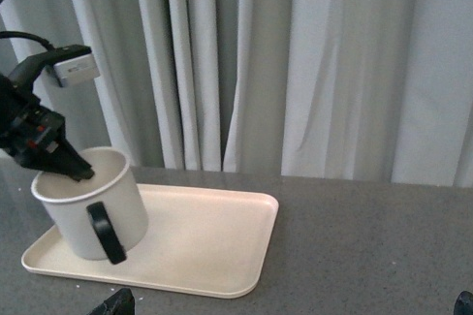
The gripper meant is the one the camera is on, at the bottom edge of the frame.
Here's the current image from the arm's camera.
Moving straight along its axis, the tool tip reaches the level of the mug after 24.5 cm.
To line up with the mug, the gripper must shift left.
